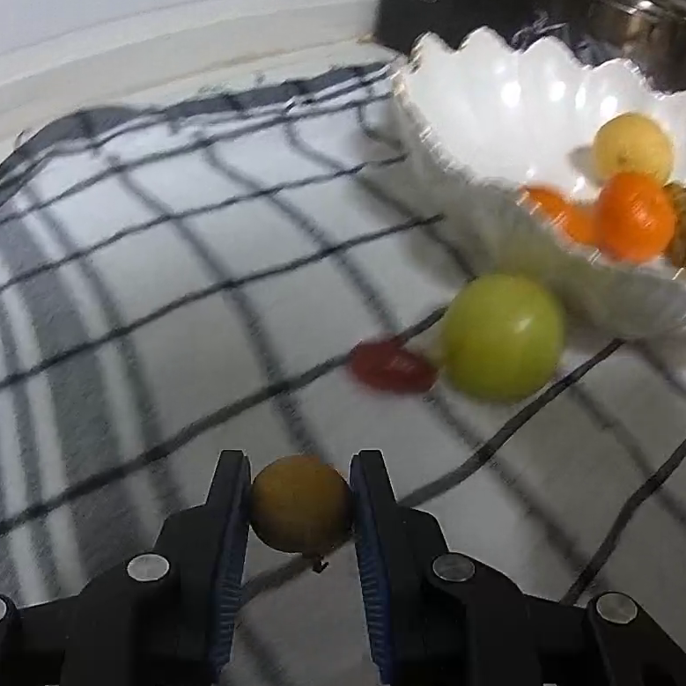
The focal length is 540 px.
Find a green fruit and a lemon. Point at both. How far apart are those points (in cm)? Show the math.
Green fruit: at (504, 328), depth ≈ 18.0 cm
Lemon: at (630, 142), depth ≈ 26.6 cm
Gap across the image ≈ 16.8 cm
Depth gap = 26.6 - 18.0 = 8.6 cm
Total distance = sqrt(gap across the image^2 + depth gap^2) = sqrt(16.8^2 + 8.6^2) = 18.9 cm
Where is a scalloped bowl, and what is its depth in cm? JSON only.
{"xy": [493, 118], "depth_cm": 32.6}
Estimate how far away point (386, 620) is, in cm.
7.3
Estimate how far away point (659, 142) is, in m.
0.262
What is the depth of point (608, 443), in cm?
18.8
